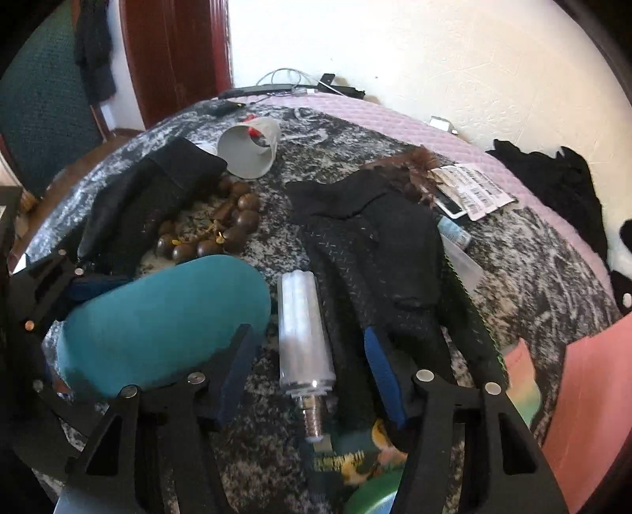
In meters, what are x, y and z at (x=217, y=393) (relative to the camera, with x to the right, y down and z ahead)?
(-0.030, 0.040, 0.066)

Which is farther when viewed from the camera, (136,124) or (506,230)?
(136,124)

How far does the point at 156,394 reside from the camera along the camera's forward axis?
0.062 metres

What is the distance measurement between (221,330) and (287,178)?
0.171 metres

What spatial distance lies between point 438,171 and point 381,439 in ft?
0.868

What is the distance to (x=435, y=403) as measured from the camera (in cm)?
5.9

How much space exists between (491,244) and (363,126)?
24.4cm

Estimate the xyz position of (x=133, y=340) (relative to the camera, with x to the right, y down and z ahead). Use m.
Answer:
(-0.084, 0.035, 0.090)

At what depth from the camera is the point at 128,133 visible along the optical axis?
1.402 meters

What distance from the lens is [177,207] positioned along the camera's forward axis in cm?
18.1

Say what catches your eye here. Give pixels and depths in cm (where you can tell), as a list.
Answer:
- white paper cup (249,148): 25.2 cm
- clear LED bulb (302,328)
- green lid (371,498)

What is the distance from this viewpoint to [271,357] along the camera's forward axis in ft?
0.460

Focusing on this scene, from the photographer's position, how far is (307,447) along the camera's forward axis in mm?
105

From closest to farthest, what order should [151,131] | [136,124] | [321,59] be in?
[151,131] < [321,59] < [136,124]

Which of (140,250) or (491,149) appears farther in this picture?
(491,149)

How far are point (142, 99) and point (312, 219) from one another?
5.527 ft

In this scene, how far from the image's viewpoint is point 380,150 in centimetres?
26.9

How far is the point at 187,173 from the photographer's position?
191 mm
